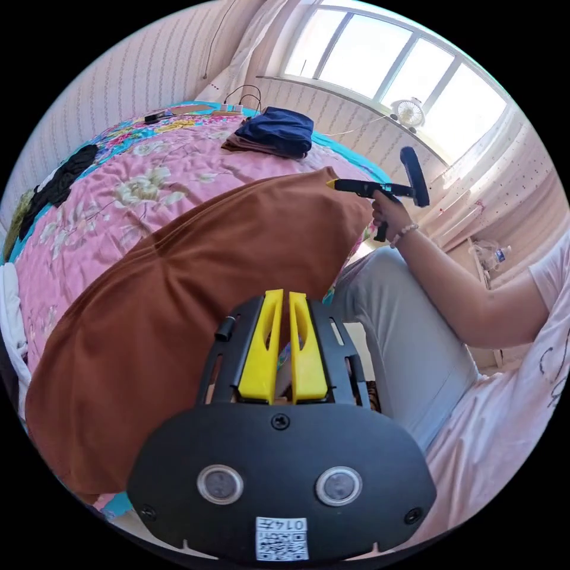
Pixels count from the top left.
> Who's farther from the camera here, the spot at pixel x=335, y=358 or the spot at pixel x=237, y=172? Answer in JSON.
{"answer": "spot at pixel x=237, y=172"}
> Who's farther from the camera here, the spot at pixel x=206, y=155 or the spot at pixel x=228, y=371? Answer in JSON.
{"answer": "spot at pixel x=206, y=155"}
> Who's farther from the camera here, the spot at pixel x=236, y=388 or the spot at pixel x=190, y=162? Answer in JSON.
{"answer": "spot at pixel x=190, y=162"}
